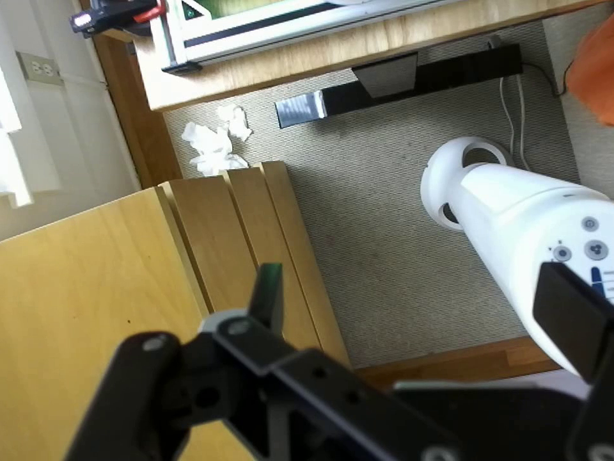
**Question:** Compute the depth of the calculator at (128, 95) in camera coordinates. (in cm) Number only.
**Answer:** No calculator in view

**Question:** Any fan in view?
**Answer:** Yes

**Question:** From where this photo was taken, how far away is the spot at (601, 110)? (in cm) Number only.
**Answer:** 73.9

**Question:** Please estimate how far the spot at (286, 137) lies from the spot at (461, 346). (in cm) Number only.
**Answer:** 79.7

